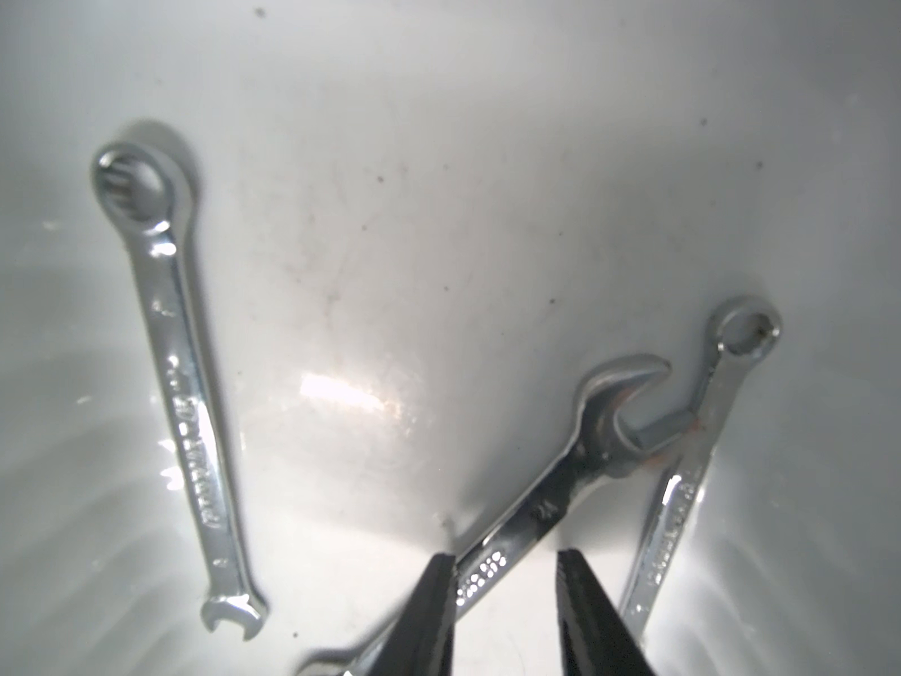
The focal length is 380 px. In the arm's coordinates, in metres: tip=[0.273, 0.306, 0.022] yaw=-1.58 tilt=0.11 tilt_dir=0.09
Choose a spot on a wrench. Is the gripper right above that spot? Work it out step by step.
Wrench: pixel (548, 498)
Going straight down, the gripper lands at: (498, 547)
Offset right in the image ≈ 0.012 m
Offset up in the image ≈ 0.014 m
Image right, in the arm's axes = (cos(yaw), sin(yaw)) = (cos(-1.58), sin(-1.58)) = (-0.009, -1.000)
Image up, in the arm's axes = (-sin(yaw), cos(yaw)) = (1.000, -0.009)
Move = offset right × image right + offset up × image up = 0.012 × (-0.009, -1.000) + 0.014 × (1.000, -0.009) = (0.014, -0.012) m
New position = tip + move = (0.273, 0.306) + (0.014, -0.012) = (0.287, 0.294) m
Distance to move = √(0.014² + (-0.012)²) = 0.018 m
Lined up (within 0.02 m)? 0.018 < 0.02, so yes
